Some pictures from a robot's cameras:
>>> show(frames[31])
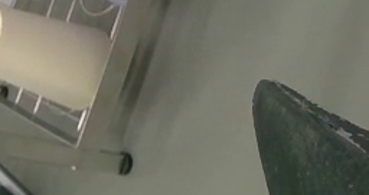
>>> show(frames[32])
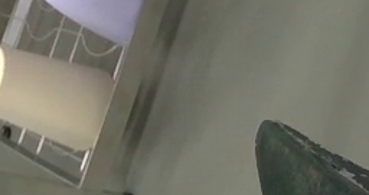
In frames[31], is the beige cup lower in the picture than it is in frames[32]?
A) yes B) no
B)
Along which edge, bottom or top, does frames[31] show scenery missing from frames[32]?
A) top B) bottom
B)
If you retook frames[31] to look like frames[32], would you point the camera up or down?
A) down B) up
B)
